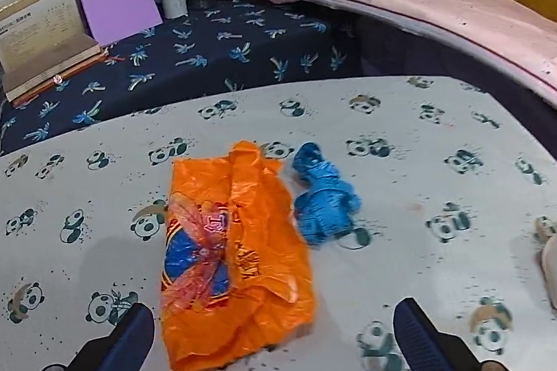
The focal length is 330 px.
1. I need the width of the orange plastic bag. (Unit: millimetres) Format: JSON
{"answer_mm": 82}
2. I want to know how far the orange plastic bag is from the camera. (Unit: millimetres) Format: JSON
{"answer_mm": 160}
